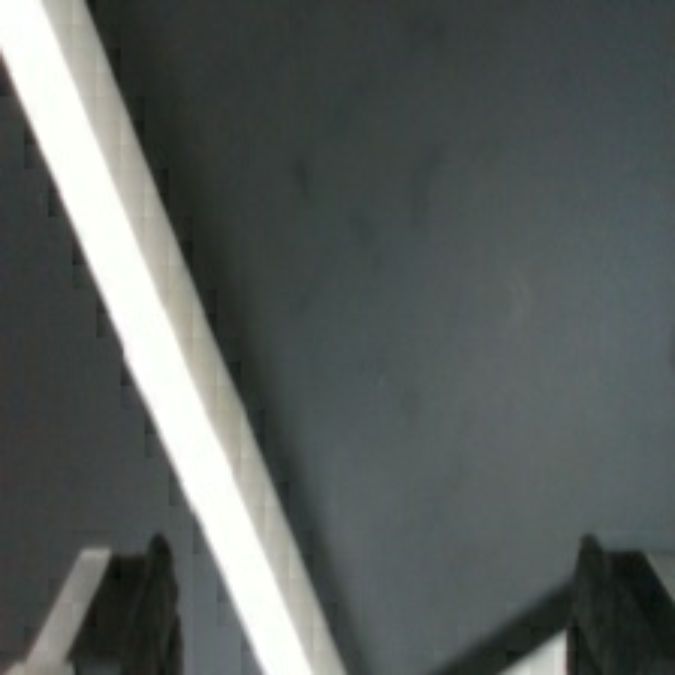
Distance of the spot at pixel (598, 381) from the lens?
Roughly 22.9 centimeters
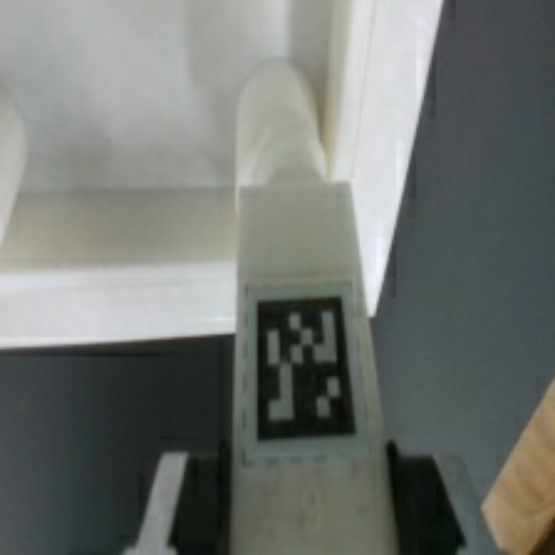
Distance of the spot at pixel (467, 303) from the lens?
Roughly 22.9 centimeters
